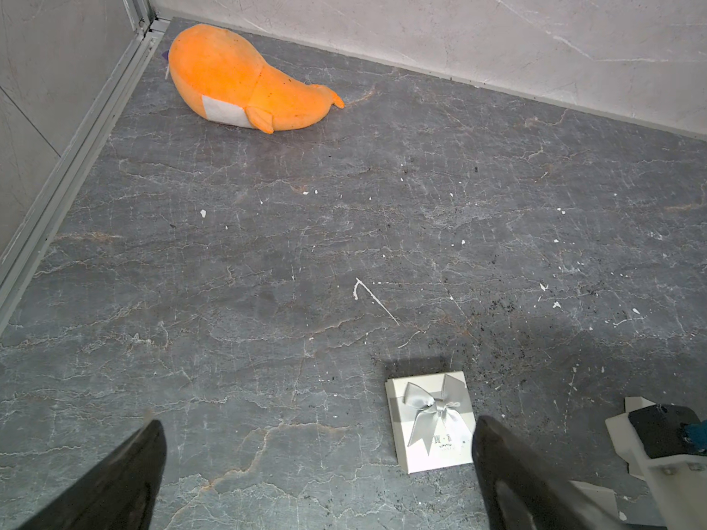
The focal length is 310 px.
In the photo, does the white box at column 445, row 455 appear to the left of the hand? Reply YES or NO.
NO
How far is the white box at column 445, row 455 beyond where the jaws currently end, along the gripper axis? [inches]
Looks like 4.5 inches.
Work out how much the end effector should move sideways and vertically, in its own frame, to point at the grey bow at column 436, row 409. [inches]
Shift 4.3 inches right and 6.1 inches down.
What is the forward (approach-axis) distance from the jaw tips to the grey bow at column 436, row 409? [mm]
Roughly 139 millimeters ahead of the tips.
